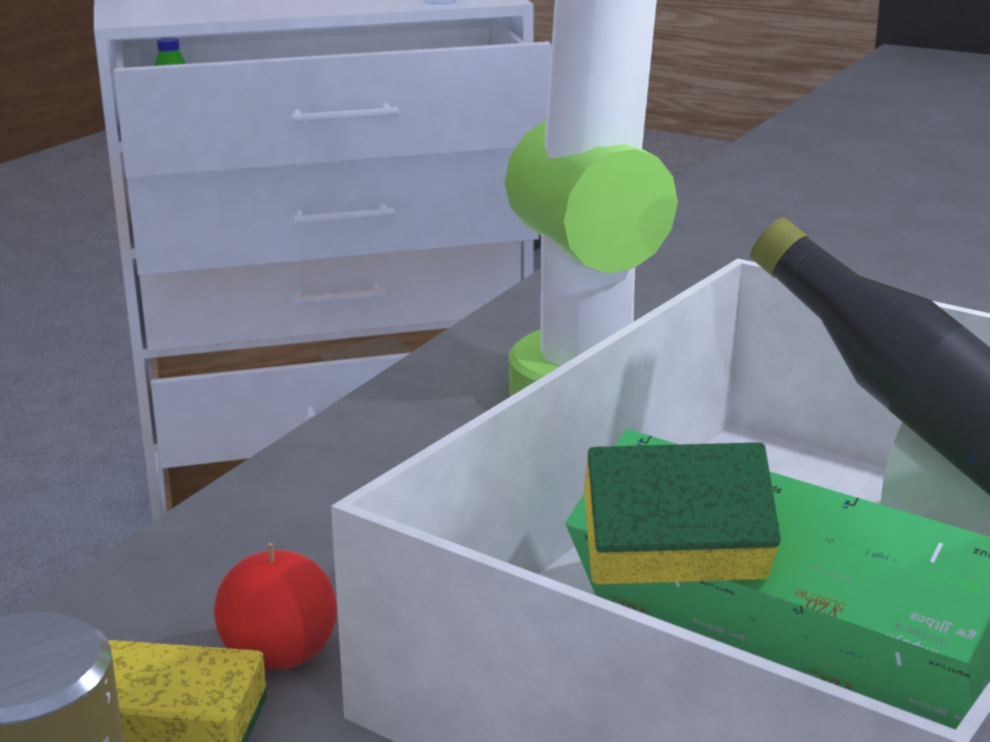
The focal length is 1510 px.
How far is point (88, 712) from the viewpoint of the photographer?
597 mm

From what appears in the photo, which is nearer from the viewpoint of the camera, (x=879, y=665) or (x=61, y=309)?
(x=879, y=665)

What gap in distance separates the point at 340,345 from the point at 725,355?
61.29 inches

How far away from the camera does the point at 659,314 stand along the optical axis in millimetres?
907

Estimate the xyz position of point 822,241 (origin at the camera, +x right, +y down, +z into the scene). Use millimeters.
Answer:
(298, -118, 1378)

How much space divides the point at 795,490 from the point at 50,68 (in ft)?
12.785

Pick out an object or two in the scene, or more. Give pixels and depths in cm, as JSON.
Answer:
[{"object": "bottle", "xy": [894, 347], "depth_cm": 79.7}, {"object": "sponge", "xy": [680, 513], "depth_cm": 71.0}]

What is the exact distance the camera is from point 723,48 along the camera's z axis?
13.913ft

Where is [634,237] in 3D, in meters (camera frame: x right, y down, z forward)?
(0.092, -0.088, 0.995)

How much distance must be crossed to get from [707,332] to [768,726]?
1.356ft

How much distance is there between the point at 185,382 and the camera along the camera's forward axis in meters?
2.142

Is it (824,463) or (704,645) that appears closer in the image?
(704,645)

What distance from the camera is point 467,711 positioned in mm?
691

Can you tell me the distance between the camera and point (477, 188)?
209.7cm

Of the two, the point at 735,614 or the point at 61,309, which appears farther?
the point at 61,309

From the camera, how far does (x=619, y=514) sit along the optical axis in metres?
0.709

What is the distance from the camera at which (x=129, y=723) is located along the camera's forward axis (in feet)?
2.333

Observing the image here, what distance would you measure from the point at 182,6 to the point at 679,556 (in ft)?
5.386
